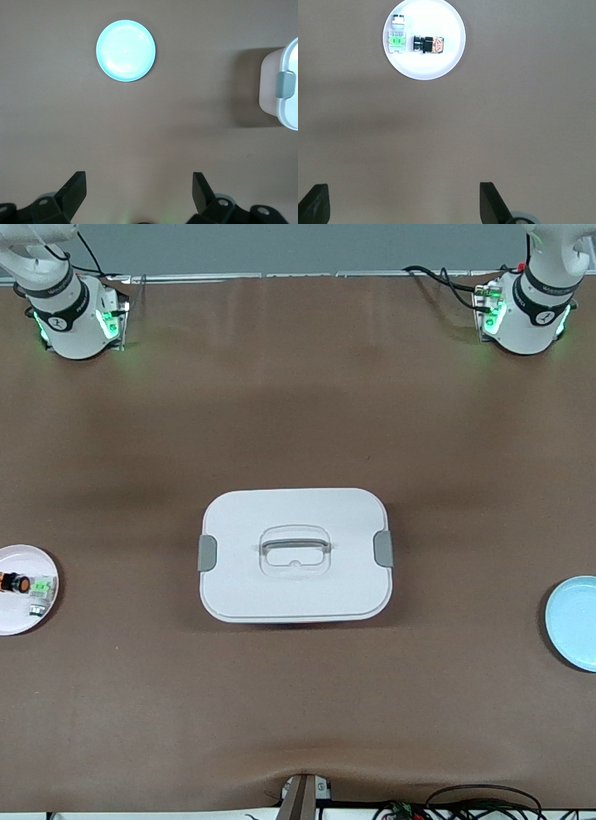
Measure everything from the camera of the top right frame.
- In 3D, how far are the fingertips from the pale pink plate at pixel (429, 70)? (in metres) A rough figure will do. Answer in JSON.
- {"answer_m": 0.45}
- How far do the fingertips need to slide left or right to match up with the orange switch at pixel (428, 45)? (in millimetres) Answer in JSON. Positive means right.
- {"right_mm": 31}
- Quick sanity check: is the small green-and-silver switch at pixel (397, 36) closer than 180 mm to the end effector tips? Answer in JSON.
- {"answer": false}
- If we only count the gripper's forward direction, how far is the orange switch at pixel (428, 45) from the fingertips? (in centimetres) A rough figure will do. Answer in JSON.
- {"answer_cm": 42}
